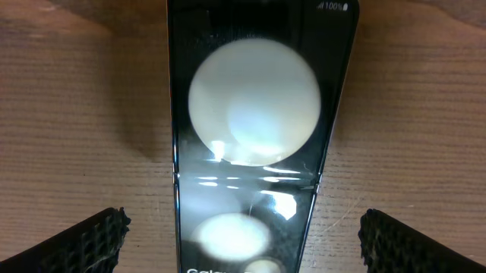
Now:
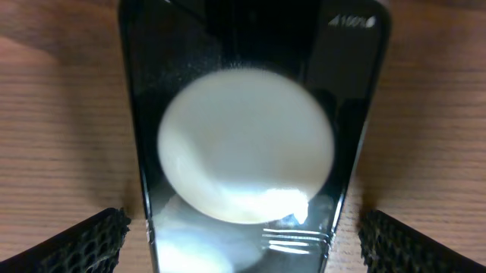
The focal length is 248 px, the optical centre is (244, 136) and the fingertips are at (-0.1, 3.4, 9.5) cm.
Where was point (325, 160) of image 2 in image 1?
[314, 110]
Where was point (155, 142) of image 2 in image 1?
[186, 97]
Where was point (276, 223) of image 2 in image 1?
[277, 165]
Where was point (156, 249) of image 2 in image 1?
[179, 190]
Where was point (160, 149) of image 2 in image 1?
[190, 102]
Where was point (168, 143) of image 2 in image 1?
[197, 97]
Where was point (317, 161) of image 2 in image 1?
[308, 111]
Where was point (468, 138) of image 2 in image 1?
[419, 98]
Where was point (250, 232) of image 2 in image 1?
[256, 175]
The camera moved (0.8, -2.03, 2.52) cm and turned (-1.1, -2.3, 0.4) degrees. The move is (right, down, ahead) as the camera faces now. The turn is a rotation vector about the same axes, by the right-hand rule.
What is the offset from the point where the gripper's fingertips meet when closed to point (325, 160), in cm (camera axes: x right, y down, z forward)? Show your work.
Match in image 1: (314, 110)
Lens distortion: small
Without the rotation = (314, 110) rotated by (1.1, 2.3, -0.4) degrees = (325, 104)
Disparity in y = 104 - 160 = -56 px
Pixels from centre = 104 - 136 = -32 px
Depth = (focal length * move down - pixels from centre * move ahead) / disparity = (248 * (-2.03) - (-32) * 2.52) / (-56) = (-503.44 - (-80.64)) / (-56) = -422.8 / (-56) = 7.5 cm
Right of the camera = (x - centre x) * depth / focal length = (325 - 244) * 7.5 / 248 = 2.4 cm
Down from the camera = (y - centre y) * depth / focal length = (160 - 136) * 7.5 / 248 = 0.7 cm
From the fingertips = (right, down, depth) - fingertips = (2.4, 0.7, 7.5) - (-0.1, 3.4, 9.5) = (2.5, -2.7, -2.0) cm
Between the fingers? no
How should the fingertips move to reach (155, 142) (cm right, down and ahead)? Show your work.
Match in image 1: (186, 97)
Lens distortion: small
Without the rotation = (186, 97) rotated by (1.1, 2.3, -0.4) degrees = (196, 93)
Disparity in y = 93 - 142 = -49 px
Pixels from centre = 93 - 136 = -43 px
Depth = (focal length * move down - pixels from centre * move ahead) / disparity = (248 * (-2.03) - (-43) * 2.52) / (-49) = (-503.44 - (-108.36)) / (-49) = -395.08 / (-49) = 8.1 cm
Right of the camera = (x - centre x) * depth / focal length = (155 - 244) * 8.1 / 248 = -2.9 cm
Down from the camera = (y - centre y) * depth / focal length = (142 - 136) * 8.1 / 248 = 0.2 cm
From the fingertips = (right, down, depth) - fingertips = (-2.9, 0.2, 8.1) - (-0.1, 3.4, 9.5) = (-2.8, -3.2, -1.4) cm
Between the fingers? no
